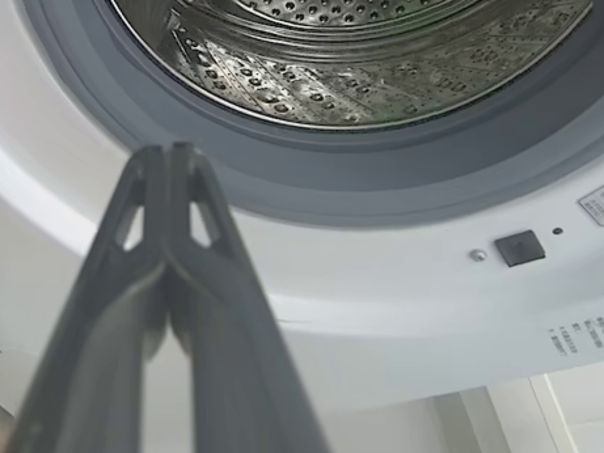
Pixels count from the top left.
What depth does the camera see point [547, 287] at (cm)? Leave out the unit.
42.0
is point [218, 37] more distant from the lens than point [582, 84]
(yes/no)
yes
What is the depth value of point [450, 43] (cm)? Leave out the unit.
71.0
